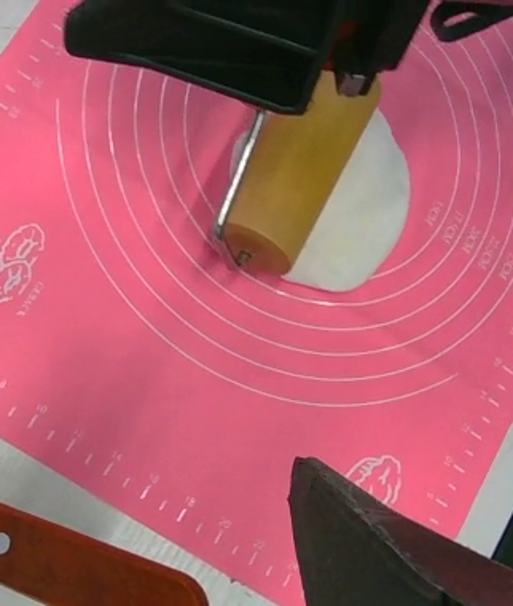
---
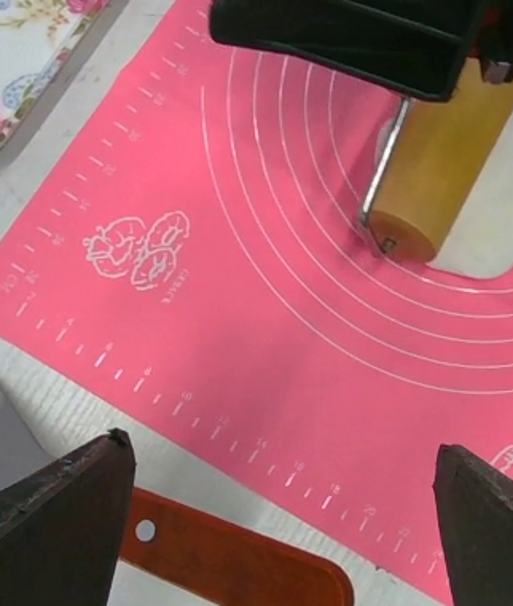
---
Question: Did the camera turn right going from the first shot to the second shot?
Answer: no

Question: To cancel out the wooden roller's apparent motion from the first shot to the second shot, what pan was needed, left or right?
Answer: right

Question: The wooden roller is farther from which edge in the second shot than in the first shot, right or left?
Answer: left

